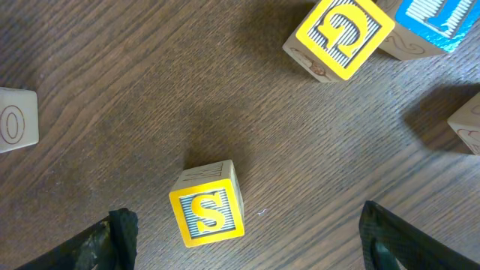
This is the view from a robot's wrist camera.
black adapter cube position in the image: black adapter cube not found
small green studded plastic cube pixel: small green studded plastic cube not found
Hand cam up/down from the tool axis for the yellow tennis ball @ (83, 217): not in frame
